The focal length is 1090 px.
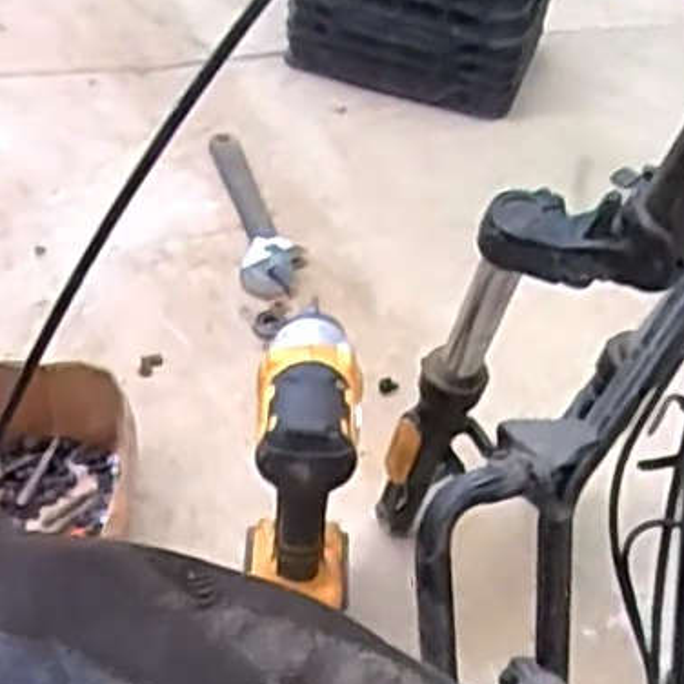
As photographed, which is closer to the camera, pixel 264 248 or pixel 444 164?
pixel 264 248

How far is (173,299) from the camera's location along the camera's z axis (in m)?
1.068

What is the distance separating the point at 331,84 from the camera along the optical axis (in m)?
1.395

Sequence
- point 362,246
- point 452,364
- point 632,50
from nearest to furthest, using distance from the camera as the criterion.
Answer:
1. point 452,364
2. point 362,246
3. point 632,50

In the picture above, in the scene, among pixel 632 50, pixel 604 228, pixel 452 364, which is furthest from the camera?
pixel 632 50

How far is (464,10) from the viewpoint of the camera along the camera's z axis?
4.281ft

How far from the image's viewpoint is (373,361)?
1041mm

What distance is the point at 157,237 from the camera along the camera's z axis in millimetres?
1083

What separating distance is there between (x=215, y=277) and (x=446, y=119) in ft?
1.412

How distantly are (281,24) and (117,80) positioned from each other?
0.223 metres

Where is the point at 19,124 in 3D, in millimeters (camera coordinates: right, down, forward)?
(-382, -257, 1276)

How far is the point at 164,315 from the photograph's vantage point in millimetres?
1040

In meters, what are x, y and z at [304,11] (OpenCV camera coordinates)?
(-0.048, -0.422, 1.383)

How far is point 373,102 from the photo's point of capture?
54.40 inches

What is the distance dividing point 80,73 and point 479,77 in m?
0.508

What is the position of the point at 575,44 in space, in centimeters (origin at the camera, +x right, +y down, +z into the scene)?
(34.6, -44.1, 161.2)

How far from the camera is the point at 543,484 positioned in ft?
1.749

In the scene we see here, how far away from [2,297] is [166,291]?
158mm

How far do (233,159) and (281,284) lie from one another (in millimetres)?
201

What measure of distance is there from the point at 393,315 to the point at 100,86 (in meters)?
0.546

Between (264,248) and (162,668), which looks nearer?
(162,668)

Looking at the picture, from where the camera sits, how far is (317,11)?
1.350 metres

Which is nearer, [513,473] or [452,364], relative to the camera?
[513,473]
